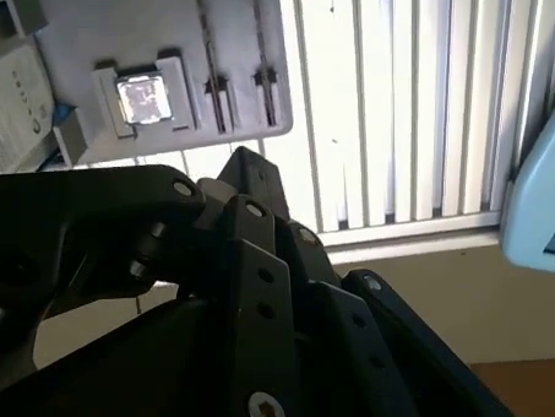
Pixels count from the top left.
[request] Is the square silver chip at pixel [143, 98]'s width under 8 cm?
[reply] yes
[request] What's the depth to the square silver chip at pixel [143, 98]? Use centimetres. Number only.
[reply] 34.6
